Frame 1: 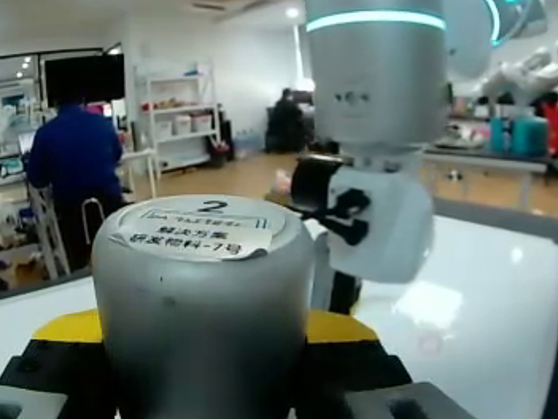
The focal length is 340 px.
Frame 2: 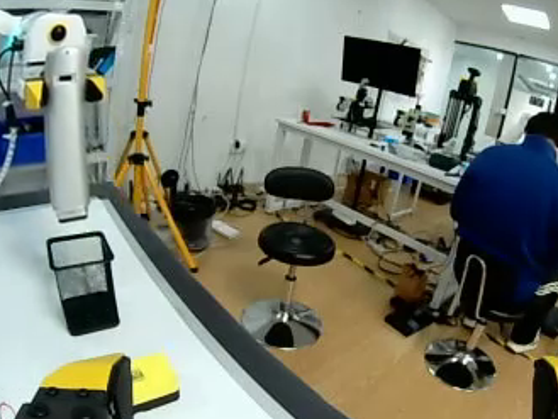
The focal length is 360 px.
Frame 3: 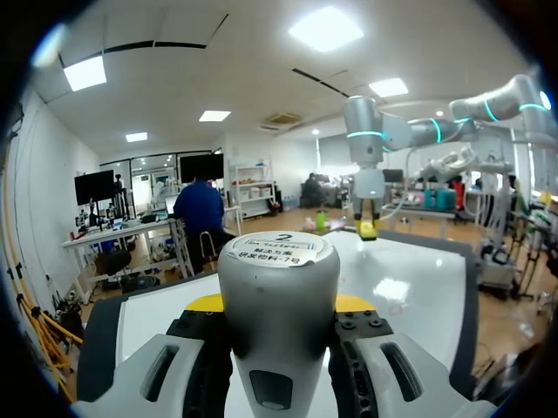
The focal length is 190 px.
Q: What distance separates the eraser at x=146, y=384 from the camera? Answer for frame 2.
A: 30.4 cm
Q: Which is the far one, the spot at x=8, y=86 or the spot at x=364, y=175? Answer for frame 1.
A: the spot at x=8, y=86
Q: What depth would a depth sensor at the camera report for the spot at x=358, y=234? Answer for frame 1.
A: 21.6 cm
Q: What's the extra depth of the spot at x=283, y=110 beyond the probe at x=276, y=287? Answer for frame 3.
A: 360.3 cm
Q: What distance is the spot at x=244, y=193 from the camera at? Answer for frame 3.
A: 499.8 cm
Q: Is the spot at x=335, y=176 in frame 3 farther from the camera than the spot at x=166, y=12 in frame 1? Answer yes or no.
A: yes
